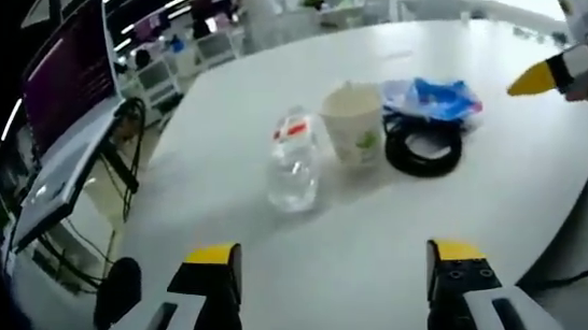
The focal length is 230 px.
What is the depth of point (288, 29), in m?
1.313
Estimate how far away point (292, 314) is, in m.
0.149
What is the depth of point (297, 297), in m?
0.162
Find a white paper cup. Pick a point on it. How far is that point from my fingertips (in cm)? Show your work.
Where the fingertips would meet: at (323, 235), depth ≈ 12.4 cm
White paper cup: at (353, 148), depth ≈ 24.4 cm
Forward = object depth − fingertip depth = 24.4 − 12.4 = 12.0 cm
Right of the fingertips ≈ 3.0 cm
Down from the fingertips ≈ -4.9 cm
Total distance = √(forward² + right² + down²) = √(12.0² + 3.0² + (-4.9)²) = 13.3 cm
